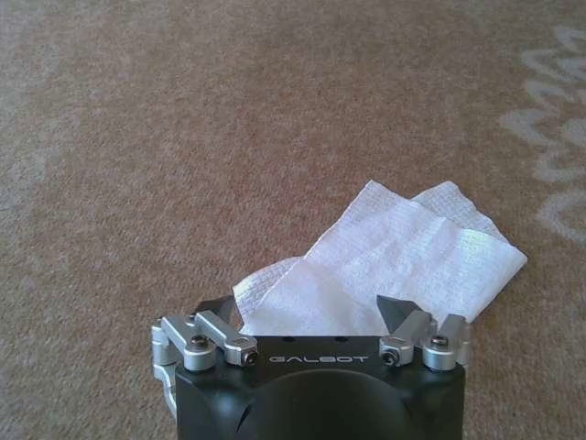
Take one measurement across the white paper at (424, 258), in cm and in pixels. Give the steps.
Real size ≈ 15.9 cm
Endpoints: (287, 258), (526, 258)
Size in the image = 526 − 287 = 239 px
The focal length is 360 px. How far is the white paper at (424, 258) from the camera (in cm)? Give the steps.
Depth = focal length × real size ÷ size in the image = 360 × 15.9 ÷ 239 = 23.9 cm
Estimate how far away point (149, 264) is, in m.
0.252
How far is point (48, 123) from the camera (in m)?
0.326
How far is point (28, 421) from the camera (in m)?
0.205
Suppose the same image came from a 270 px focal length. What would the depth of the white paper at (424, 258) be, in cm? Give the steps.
Depth = focal length × real size ÷ size in the image = 270 × 15.9 ÷ 239 = 18.0 cm
